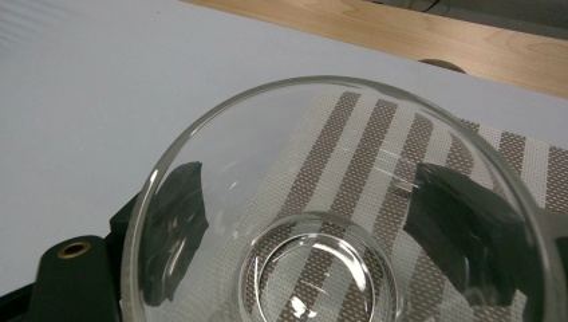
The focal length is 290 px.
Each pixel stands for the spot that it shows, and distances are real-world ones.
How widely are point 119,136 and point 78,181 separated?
0.035 meters

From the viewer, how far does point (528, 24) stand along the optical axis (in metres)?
1.229

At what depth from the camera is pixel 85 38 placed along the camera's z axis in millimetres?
239

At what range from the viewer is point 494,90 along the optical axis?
176 millimetres

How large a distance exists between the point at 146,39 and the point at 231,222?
0.180 meters

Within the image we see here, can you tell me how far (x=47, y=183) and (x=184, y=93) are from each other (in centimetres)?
9.4

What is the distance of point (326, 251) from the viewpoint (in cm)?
11.8

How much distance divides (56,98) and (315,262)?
21.0cm

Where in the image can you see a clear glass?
(335, 201)

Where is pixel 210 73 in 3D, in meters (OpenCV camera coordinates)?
(-0.050, -0.062, 0.204)

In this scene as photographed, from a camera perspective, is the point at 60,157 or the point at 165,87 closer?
the point at 60,157

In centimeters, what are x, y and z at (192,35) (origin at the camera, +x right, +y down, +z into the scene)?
(-7.2, -10.0, 23.0)

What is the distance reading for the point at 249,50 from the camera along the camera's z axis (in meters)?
0.215

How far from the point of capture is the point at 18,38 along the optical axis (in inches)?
9.70

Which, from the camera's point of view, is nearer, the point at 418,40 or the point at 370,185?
the point at 370,185

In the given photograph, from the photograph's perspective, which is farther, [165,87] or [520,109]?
[165,87]

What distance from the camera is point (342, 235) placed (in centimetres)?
12.4

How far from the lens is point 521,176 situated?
0.474ft
